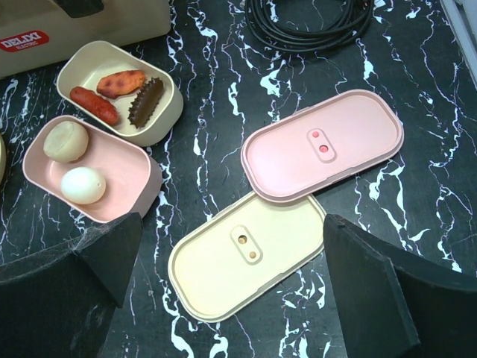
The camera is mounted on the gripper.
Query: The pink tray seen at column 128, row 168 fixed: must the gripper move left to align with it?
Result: yes
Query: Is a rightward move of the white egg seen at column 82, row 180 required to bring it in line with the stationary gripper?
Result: yes
